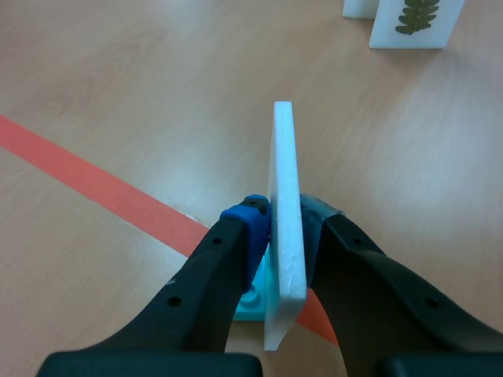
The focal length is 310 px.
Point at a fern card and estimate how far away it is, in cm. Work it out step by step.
Location: (407, 23)
Endpoints: (374, 24), (454, 24)
Span in pixels = 454 - 374 = 80 px
Real span: about 6.2 cm
Distance = focal length * real span / span in pixels = 310 * 6.2 / 80 = 24.0 cm
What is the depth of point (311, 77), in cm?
23.1
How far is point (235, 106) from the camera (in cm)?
21.8
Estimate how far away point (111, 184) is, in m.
0.187
